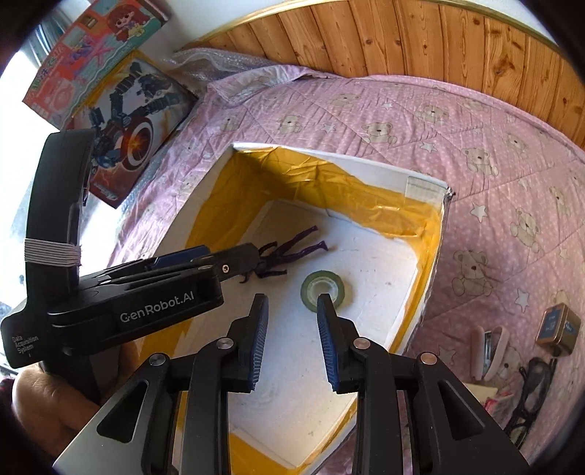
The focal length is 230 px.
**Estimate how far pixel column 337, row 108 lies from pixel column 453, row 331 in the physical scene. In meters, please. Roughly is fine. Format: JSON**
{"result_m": 0.42}

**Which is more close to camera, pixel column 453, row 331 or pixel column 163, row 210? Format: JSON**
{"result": "pixel column 453, row 331"}

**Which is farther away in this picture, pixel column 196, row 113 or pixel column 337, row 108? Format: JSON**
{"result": "pixel column 196, row 113"}

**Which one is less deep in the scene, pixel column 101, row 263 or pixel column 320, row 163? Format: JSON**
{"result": "pixel column 320, row 163"}

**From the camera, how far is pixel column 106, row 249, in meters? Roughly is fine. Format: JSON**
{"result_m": 0.48}

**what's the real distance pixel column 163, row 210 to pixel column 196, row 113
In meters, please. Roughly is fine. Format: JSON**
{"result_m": 0.32}

